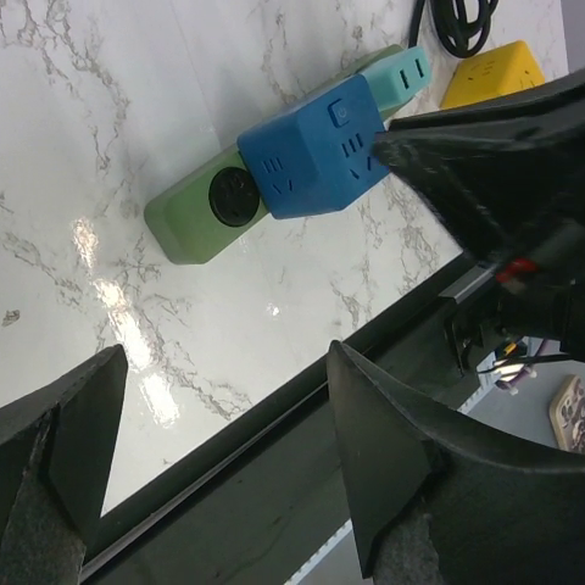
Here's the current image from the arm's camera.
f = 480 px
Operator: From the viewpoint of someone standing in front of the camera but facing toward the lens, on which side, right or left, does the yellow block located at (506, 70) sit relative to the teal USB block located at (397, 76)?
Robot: Left
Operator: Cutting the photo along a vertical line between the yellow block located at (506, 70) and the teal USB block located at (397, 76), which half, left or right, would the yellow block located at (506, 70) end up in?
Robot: Right
